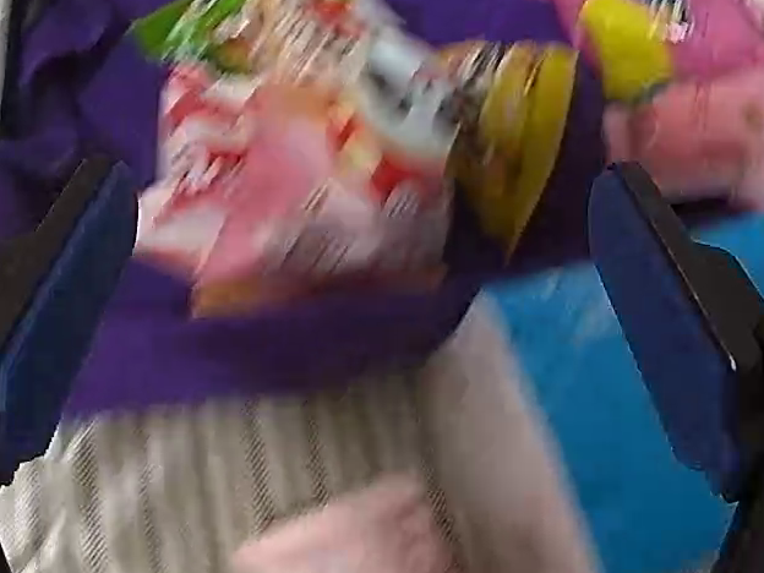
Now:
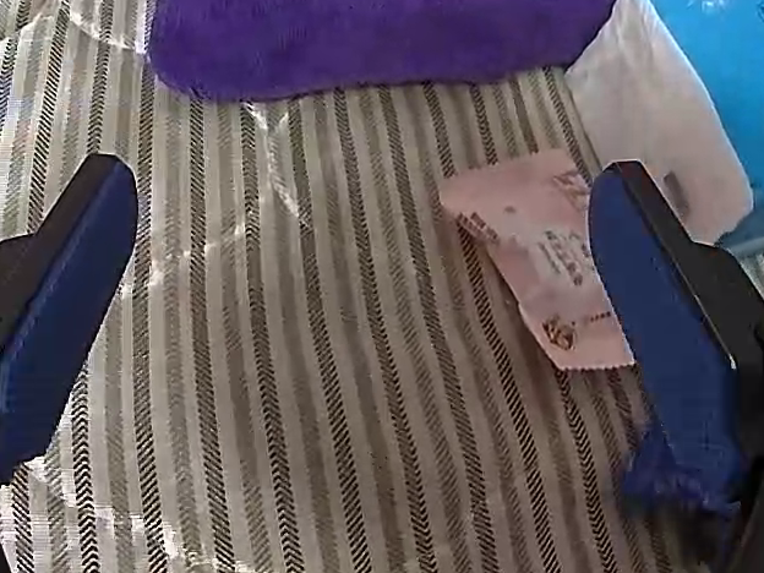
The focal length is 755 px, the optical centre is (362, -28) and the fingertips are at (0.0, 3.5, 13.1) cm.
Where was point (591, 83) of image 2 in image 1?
[447, 391]
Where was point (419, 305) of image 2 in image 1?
out of view
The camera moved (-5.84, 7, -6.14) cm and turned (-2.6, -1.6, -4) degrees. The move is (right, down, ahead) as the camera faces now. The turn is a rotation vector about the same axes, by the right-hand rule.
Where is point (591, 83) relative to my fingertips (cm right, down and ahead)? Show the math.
Match in image 1: (447, 391)
Lens distortion: too large to triangulate
Depth ≈ 25.1 cm
Right of the camera ≈ 8.0 cm
Down from the camera ≈ 3.8 cm
Offset = (right, down, depth) - fingertips = (8.0, 3.8, 25.1) - (0.0, 3.5, 13.1) = (8.0, 0.3, 12.0) cm
Is that point where the fingertips would close? no
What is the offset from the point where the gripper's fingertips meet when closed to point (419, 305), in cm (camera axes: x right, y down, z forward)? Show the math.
Match in image 1: out of view, so can't triangulate
Depth ≈ 19.7 cm
Right of the camera ≈ 1.6 cm
Down from the camera ≈ 9.3 cm
Offset = (right, down, depth) - fingertips = (1.6, 9.3, 19.7) - (0.0, 3.5, 13.1) = (1.6, 5.8, 6.6) cm
Is that point where the fingertips would close? no
